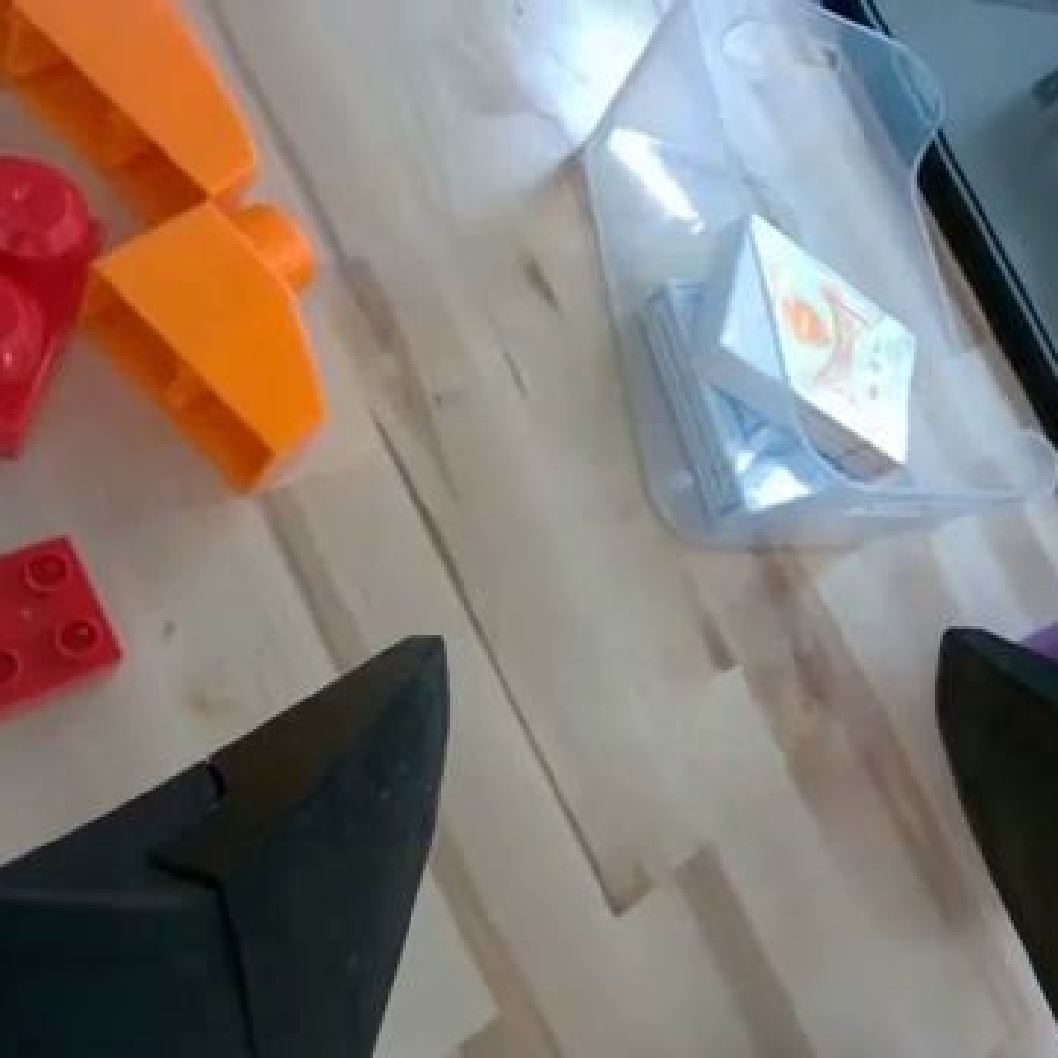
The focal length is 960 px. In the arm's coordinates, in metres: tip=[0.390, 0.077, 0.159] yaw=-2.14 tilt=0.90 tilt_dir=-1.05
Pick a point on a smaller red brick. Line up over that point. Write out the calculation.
Smaller red brick: at (16, 624)
Where the gripper would land: (332, 824)
Gap right in the image ≈ -0.078 m
Gap up in the image ≈ 0.034 m
Image right, in the arm's axes = (cos(yaw), sin(yaw)) = (cos(-2.14), sin(-2.14)) = (-0.539, -0.842)
Image up, in the arm's axes = (-sin(yaw), cos(yaw)) = (0.842, -0.539)
Move = gap right × image right + gap up × image up = -0.078 × (-0.539, -0.842) + 0.034 × (0.842, -0.539) = (0.071, 0.047) m
New position = tip + move = (0.390, 0.077) + (0.071, 0.047) = (0.461, 0.124) m
Distance to move = √(0.071² + 0.047²) = 0.085 m
Lined up before moving (within 0.02 m)? 0.085 ≥ 0.02, so no
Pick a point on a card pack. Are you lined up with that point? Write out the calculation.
Card pack: at (821, 351)
Where the gripper would land: (332, 824)
Gap right in the image ≈ 0.150 m
Gap up in the image ≈ 0.173 m
Image right, in the arm's axes = (cos(yaw), sin(yaw)) = (cos(-2.14), sin(-2.14)) = (-0.539, -0.842)
Image up, in the arm's axes = (-sin(yaw), cos(yaw)) = (0.842, -0.539)
Move = gap right × image right + gap up × image up = 0.150 × (-0.539, -0.842) + 0.173 × (0.842, -0.539) = (0.065, -0.220) m
New position = tip + move = (0.390, 0.077) + (0.065, -0.220) = (0.455, -0.143) m
Distance to move = √(0.065² + (-0.220)²) = 0.229 m
Lined up (within 0.02 m)? 0.229 ≥ 0.02, so no
